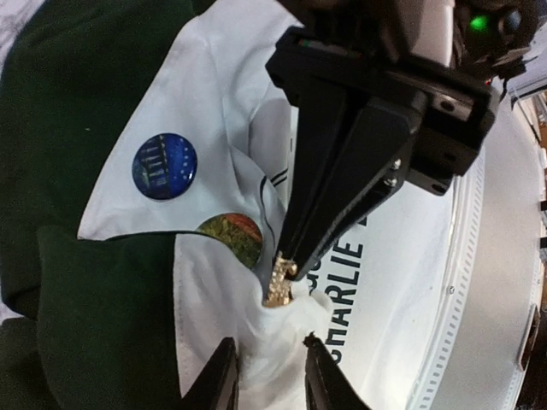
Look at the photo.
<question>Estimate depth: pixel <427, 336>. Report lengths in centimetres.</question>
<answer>26.7</answer>
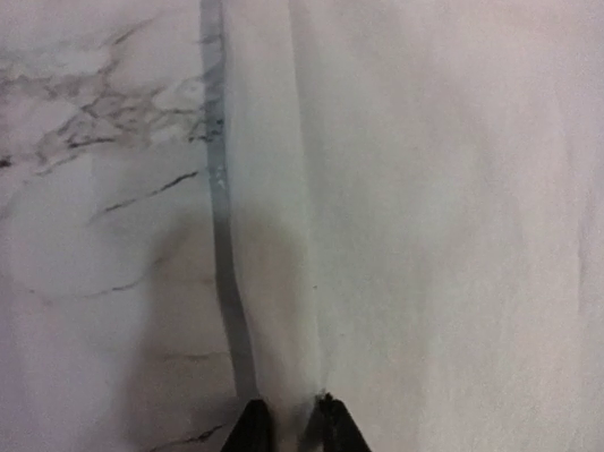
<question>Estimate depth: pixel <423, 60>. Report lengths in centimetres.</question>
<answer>10.2</answer>
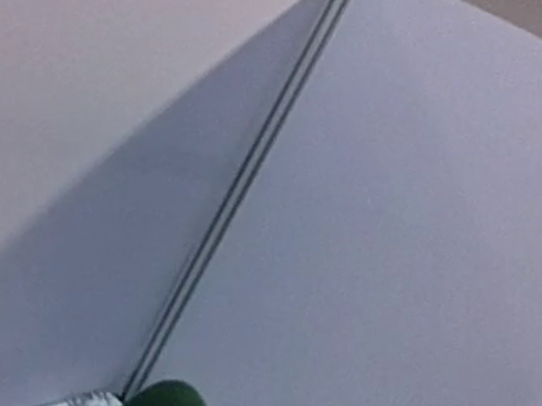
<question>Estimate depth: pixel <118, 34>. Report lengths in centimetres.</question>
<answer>61.9</answer>
